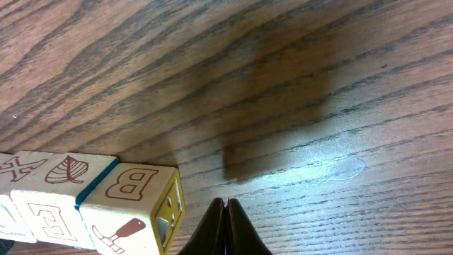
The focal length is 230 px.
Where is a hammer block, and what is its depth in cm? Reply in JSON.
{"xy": [132, 209], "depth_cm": 8.5}
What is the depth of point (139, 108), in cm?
9.8
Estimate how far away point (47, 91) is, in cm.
10.3
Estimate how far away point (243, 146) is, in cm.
9.7
